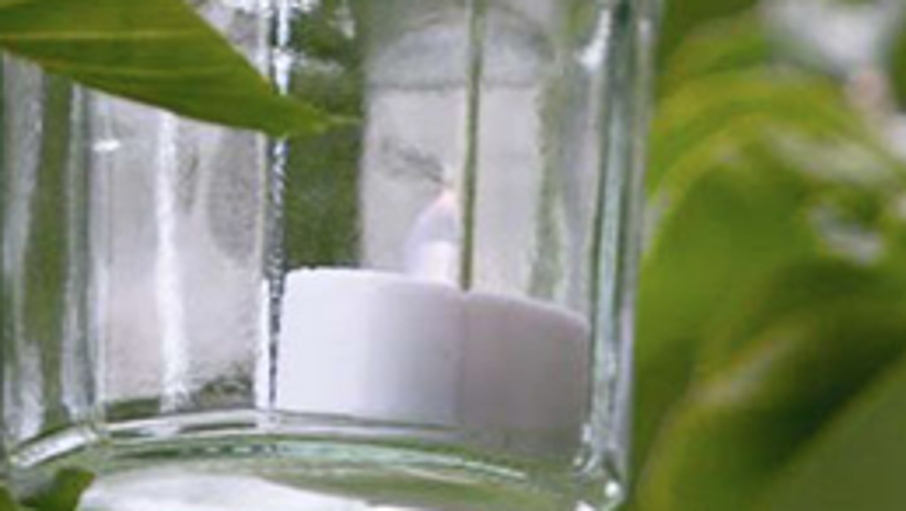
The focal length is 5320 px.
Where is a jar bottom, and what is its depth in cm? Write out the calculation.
Pixel: (313, 488)
Endpoints: (19, 474), (620, 502)
Span in pixels = √((620 − 19)² + (502 − 474)²) = 602 px
Real span ≈ 7.4 cm
Depth = focal length × real span ÷ span in pixels = 5320 × 7.4 ÷ 602 = 65.4 cm
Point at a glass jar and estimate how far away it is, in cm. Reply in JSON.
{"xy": [428, 68], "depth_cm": 66.0}
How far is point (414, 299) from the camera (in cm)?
63.5
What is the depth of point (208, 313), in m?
0.637
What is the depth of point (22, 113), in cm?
66.4
